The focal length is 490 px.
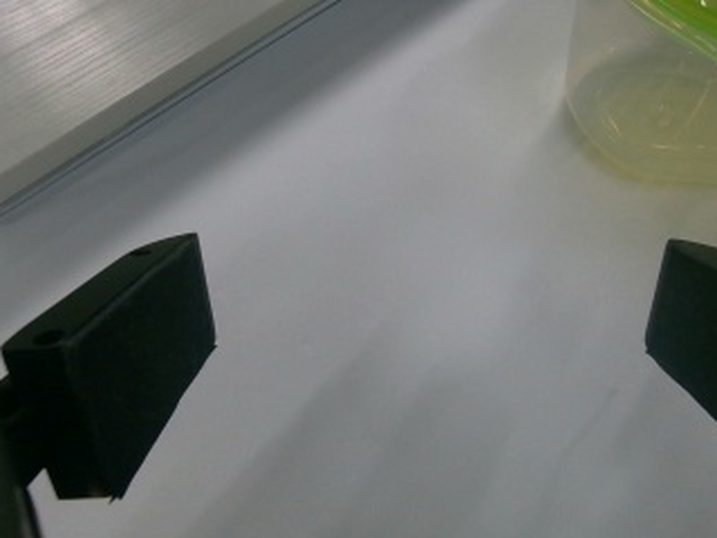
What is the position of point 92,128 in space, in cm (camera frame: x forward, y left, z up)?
(18.9, 9.9, 5.2)

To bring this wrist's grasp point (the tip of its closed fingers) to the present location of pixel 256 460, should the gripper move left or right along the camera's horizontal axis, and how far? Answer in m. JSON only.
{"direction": "left", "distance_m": 0.045}

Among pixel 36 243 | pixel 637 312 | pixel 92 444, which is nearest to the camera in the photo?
pixel 92 444

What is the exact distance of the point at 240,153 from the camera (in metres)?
0.19

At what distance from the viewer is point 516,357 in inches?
5.27

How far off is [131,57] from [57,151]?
0.166 feet

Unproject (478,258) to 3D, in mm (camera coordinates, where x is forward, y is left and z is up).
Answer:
(152, -38, 3)

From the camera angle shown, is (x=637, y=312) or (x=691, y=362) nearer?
(x=691, y=362)

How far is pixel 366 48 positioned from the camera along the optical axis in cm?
21.4

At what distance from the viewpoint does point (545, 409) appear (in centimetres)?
12.5

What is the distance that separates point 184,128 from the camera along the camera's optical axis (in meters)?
0.20

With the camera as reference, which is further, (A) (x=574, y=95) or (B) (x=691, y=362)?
(A) (x=574, y=95)

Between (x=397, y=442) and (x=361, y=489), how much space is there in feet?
0.05

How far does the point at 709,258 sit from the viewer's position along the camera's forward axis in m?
0.08

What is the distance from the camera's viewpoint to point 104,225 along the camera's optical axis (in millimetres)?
179

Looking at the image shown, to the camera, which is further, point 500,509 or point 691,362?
point 500,509

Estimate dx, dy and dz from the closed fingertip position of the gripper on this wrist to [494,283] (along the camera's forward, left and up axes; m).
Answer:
(0.036, -0.023, -0.002)

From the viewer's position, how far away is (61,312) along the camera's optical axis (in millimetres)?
70

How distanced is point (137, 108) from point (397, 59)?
0.11 meters

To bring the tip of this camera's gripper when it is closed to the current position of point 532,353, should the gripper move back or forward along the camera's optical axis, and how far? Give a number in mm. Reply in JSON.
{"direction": "forward", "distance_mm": 23}

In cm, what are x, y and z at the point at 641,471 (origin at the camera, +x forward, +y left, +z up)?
(11.4, -7.0, -5.0)

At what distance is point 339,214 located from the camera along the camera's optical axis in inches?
6.63

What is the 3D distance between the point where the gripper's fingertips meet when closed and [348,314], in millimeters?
45

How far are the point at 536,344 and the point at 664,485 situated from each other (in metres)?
0.05

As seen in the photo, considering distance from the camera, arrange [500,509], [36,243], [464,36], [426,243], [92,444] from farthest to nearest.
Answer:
[464,36], [36,243], [426,243], [500,509], [92,444]

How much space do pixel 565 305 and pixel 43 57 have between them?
227 millimetres
